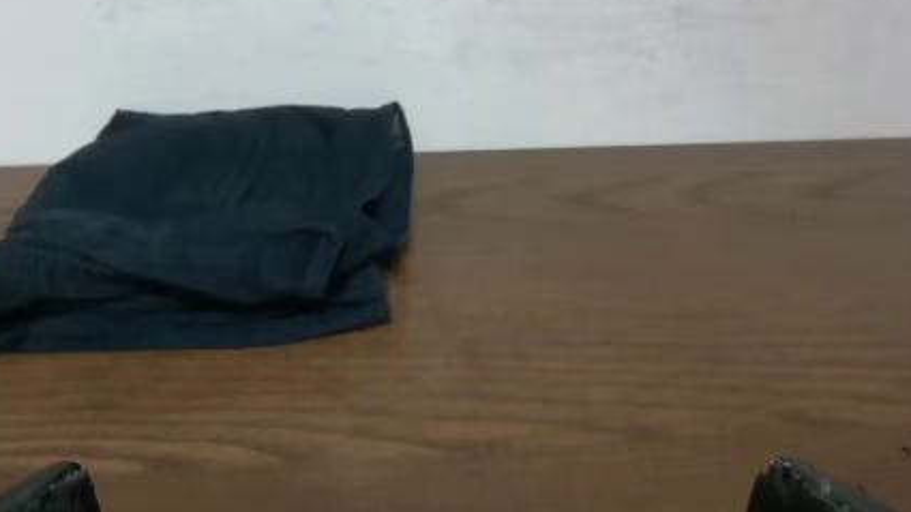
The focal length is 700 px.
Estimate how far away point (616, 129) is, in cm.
62.2
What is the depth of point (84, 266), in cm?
37.3
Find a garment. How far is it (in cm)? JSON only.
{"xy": [211, 232], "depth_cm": 40.7}
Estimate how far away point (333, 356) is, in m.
0.381
